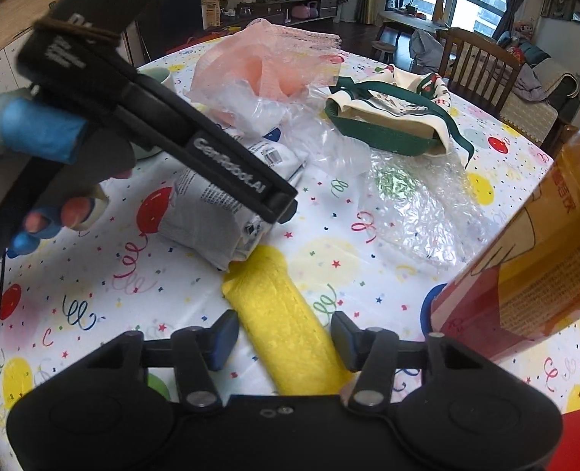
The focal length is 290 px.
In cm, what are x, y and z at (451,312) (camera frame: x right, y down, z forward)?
(9.4, 4.4, 14.2)

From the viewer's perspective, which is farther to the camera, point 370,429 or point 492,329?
point 492,329

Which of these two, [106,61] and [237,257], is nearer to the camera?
[106,61]

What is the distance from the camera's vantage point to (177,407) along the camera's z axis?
55mm

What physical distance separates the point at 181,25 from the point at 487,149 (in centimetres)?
226.5

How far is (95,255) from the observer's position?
0.184 meters

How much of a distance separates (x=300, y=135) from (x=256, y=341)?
0.182 metres

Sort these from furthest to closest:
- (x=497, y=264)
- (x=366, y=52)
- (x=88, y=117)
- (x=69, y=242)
(x=366, y=52) → (x=69, y=242) → (x=497, y=264) → (x=88, y=117)

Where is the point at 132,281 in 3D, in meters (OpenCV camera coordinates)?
(-0.110, 0.031, 0.174)

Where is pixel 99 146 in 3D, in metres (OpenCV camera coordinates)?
(-0.075, -0.037, 0.090)

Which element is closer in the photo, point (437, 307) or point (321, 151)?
point (437, 307)

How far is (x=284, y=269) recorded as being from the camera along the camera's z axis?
0.577 feet

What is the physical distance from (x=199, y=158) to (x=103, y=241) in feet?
0.522

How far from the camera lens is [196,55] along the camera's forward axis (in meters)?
0.425

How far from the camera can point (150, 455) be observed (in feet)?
0.123

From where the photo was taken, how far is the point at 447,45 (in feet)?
3.549

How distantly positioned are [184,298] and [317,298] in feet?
0.276

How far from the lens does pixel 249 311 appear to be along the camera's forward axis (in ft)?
0.508

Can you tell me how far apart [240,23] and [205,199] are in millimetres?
2737

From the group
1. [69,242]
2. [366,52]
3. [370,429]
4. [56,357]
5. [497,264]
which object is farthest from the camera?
[366,52]

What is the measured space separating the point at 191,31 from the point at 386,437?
8.128 feet

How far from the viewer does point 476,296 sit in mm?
121

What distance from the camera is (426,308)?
0.169 meters
